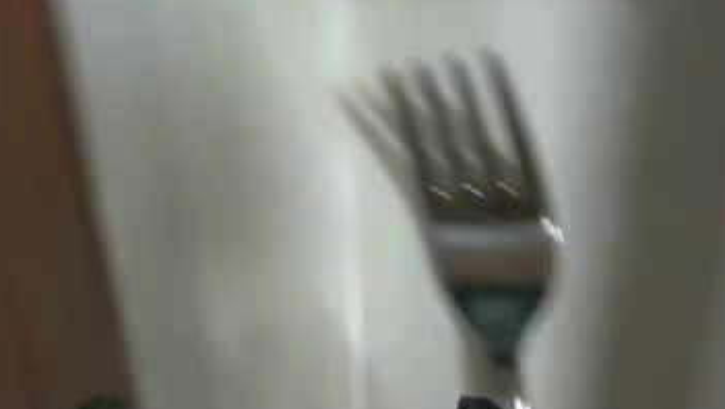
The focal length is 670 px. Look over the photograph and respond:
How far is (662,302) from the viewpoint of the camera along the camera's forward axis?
14.1 cm

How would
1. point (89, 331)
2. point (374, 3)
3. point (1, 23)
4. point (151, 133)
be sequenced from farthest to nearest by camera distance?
point (89, 331) → point (1, 23) → point (374, 3) → point (151, 133)

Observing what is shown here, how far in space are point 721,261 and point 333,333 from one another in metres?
0.084

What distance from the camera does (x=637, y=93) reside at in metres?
0.126

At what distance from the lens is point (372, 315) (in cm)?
16.6

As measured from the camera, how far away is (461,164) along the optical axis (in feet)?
0.462

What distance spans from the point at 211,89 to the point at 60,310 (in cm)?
13.7

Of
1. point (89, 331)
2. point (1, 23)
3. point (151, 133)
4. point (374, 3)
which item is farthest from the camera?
point (89, 331)

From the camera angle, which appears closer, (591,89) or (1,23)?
(591,89)

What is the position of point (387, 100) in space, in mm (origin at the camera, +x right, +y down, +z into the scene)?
(5, -22, 140)

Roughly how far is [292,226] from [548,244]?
5.3cm

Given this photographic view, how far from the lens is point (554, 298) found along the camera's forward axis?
149 mm

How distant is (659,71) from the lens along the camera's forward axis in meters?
0.122

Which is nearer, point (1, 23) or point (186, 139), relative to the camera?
point (186, 139)

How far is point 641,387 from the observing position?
0.151 meters

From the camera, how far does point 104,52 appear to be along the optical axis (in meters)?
0.103

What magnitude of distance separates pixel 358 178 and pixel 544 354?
2.22 inches

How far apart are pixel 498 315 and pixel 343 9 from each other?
74 millimetres

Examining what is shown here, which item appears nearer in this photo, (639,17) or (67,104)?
(639,17)

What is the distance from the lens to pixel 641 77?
12.4 cm

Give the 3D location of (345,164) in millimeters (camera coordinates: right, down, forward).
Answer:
(-4, -9, 150)

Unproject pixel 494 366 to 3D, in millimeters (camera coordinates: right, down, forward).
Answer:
(30, 37, 160)

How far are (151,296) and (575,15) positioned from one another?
0.303ft
